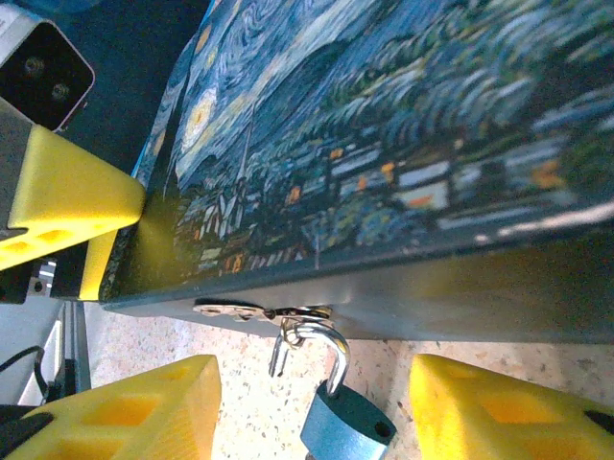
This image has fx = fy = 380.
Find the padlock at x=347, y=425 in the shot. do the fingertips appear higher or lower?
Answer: In the shot, the fingertips appear higher than the padlock at x=347, y=425.
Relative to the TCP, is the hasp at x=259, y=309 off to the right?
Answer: no
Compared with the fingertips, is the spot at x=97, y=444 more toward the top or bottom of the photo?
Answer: The spot at x=97, y=444 is closer to the bottom edge than the fingertips.
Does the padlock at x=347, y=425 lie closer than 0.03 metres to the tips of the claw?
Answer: yes
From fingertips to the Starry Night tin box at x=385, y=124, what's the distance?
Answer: Looks like 7 centimetres.
